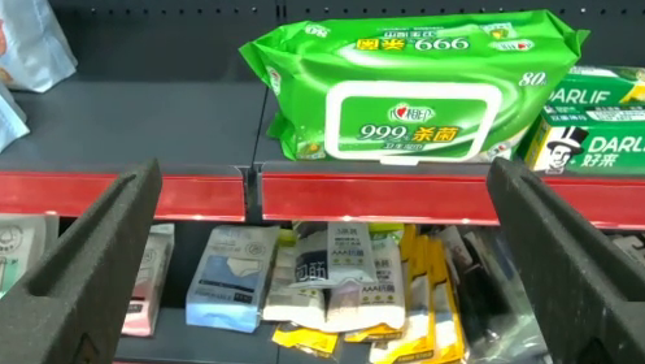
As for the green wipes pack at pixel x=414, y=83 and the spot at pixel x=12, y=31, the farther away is the spot at pixel x=12, y=31.
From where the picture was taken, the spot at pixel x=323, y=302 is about sixty-seven centimetres away.
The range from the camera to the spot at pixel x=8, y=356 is six centimetres.
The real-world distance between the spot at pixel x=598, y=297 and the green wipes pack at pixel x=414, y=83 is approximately twenty-two centimetres.
